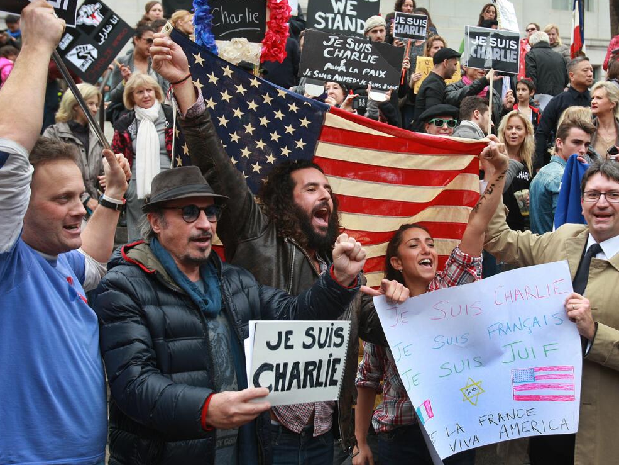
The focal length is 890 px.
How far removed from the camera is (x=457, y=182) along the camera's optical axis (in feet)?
17.4

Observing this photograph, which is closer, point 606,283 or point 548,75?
point 606,283

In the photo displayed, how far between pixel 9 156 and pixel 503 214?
2.82 m

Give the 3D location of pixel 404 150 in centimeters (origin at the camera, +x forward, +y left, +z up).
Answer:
(529, -57, 49)

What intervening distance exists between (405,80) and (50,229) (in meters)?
8.03

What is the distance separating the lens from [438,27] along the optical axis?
2372 centimetres

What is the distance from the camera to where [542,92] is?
12089 mm

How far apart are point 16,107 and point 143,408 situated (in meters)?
1.16

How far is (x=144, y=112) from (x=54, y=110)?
8.95ft

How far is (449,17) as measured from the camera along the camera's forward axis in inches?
947

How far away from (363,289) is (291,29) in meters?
8.99

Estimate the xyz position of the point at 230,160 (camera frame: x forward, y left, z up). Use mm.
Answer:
(4444, 389, 359)

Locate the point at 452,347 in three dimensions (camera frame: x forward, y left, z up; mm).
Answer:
(4265, -688, -552)

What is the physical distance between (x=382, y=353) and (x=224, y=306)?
123 centimetres

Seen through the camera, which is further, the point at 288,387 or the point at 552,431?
the point at 552,431

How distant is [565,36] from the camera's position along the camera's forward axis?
83.8 ft

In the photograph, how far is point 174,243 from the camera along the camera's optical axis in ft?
12.1

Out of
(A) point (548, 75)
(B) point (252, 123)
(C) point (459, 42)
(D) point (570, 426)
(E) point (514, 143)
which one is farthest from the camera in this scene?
(C) point (459, 42)

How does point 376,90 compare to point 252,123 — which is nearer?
point 252,123

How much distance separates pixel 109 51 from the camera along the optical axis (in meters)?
8.14

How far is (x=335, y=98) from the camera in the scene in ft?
26.5

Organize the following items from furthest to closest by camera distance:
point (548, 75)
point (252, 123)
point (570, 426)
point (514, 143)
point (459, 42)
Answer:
point (459, 42), point (548, 75), point (514, 143), point (252, 123), point (570, 426)

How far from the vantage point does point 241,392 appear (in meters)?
3.20
